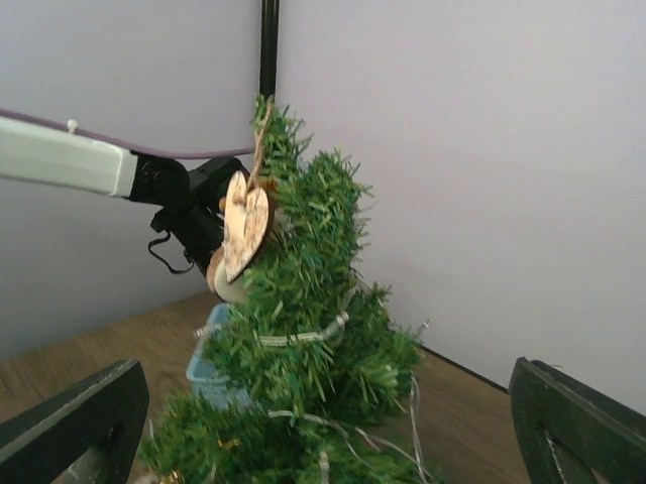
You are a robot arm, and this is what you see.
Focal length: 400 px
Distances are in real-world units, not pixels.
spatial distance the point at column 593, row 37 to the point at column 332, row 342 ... 58.9 centimetres.
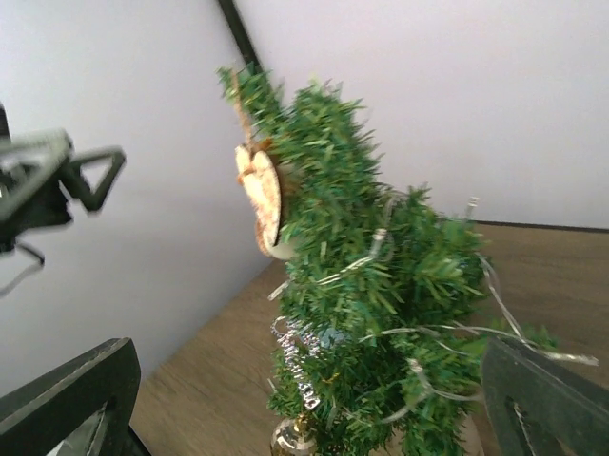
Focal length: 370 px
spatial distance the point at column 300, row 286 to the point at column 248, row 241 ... 76.5 centimetres.
